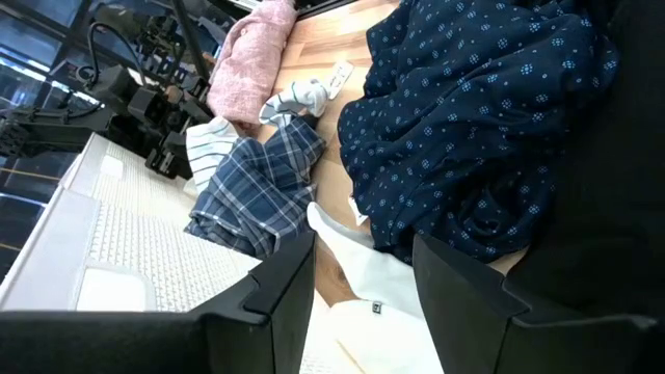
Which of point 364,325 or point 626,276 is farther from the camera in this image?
point 364,325

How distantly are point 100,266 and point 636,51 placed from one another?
1.023 ft

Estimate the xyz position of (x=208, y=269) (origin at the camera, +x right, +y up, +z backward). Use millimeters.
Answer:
(-95, -59, -251)

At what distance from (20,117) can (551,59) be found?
32.88 inches

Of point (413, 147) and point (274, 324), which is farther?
point (413, 147)

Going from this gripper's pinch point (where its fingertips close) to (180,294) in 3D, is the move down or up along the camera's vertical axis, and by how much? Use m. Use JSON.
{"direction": "down", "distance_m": 0.044}

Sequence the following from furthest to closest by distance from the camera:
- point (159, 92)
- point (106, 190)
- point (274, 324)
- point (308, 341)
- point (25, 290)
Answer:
1. point (159, 92)
2. point (106, 190)
3. point (308, 341)
4. point (25, 290)
5. point (274, 324)

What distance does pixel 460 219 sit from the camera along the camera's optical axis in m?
0.198

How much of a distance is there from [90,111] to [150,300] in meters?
0.618

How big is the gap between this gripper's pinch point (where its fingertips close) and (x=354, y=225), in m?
0.216

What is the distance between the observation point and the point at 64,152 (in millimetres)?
682

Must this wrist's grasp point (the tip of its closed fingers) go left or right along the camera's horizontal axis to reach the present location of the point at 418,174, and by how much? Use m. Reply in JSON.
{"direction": "right", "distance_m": 0.038}

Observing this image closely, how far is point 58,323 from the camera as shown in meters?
0.036

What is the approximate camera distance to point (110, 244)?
0.686 feet

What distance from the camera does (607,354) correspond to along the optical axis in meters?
0.038

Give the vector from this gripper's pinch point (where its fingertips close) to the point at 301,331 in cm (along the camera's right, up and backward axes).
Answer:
(-1.8, -1.6, 2.7)

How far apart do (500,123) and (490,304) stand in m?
0.125

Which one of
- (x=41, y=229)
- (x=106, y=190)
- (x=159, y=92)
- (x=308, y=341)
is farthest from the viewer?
(x=159, y=92)

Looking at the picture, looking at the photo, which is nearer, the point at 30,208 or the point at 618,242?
the point at 618,242

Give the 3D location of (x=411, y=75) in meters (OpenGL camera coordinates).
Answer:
(0.048, 0.072, -0.211)

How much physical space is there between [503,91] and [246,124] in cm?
48.7

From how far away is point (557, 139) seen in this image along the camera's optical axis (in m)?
0.170

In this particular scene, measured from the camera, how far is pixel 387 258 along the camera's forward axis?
23.6 centimetres

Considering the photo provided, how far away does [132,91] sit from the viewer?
570 millimetres

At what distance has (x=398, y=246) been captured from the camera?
0.227 m

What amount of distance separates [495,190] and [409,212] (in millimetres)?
49

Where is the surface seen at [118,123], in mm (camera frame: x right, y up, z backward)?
(-393, 123, -606)
